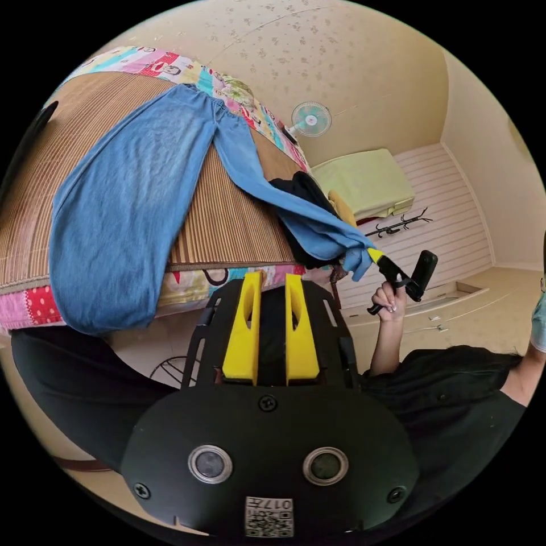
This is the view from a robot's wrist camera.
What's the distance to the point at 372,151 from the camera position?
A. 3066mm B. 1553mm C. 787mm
B
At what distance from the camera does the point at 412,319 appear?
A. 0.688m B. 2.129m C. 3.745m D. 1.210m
D
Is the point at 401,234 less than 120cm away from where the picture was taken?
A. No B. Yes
A
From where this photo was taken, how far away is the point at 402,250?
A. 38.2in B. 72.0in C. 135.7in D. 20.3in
B
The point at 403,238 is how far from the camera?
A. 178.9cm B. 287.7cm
A
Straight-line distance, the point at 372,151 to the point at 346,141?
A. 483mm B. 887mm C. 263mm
A
